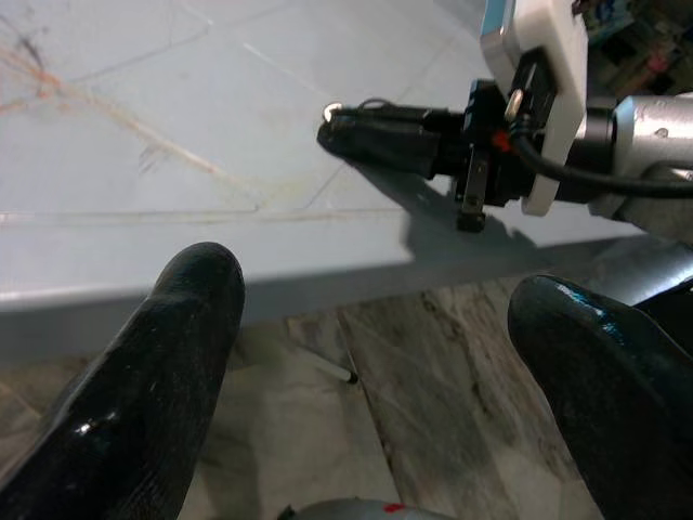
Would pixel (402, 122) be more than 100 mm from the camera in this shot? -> Yes
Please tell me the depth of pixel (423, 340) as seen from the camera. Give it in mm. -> 1148
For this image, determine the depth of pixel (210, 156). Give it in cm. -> 20.8
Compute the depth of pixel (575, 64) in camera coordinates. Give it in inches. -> 6.4
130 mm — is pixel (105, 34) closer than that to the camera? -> No
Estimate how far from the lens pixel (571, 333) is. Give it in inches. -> 3.1
